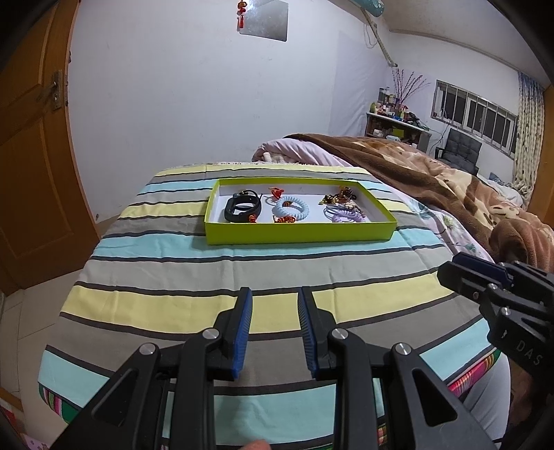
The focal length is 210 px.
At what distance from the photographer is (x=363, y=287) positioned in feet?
0.743

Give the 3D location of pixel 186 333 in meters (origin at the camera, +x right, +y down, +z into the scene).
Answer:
(-0.079, 0.087, 0.168)

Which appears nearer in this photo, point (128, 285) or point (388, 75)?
point (128, 285)

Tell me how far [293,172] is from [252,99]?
3.646 feet

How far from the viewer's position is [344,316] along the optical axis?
0.194 metres

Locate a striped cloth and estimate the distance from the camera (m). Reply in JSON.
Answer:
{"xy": [166, 269], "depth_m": 0.229}

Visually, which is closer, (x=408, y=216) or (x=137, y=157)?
(x=408, y=216)

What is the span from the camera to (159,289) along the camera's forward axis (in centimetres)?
20.4

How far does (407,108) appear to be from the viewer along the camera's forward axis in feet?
6.166

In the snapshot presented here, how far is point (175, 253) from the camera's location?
0.251 m

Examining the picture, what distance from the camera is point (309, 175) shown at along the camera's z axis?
487 millimetres

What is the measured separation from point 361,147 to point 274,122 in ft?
2.953

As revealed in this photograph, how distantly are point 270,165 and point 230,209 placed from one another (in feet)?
0.873

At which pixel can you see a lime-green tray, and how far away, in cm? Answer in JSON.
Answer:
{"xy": [297, 235], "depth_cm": 27.4}

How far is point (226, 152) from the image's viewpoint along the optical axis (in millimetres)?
1374

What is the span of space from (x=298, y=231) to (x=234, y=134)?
130.9 cm

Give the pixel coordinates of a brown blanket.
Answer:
[433,173]

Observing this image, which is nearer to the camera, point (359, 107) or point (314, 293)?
point (314, 293)

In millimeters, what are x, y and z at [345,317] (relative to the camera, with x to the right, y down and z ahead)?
(71, 79, 193)

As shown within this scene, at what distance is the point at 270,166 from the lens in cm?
51.8
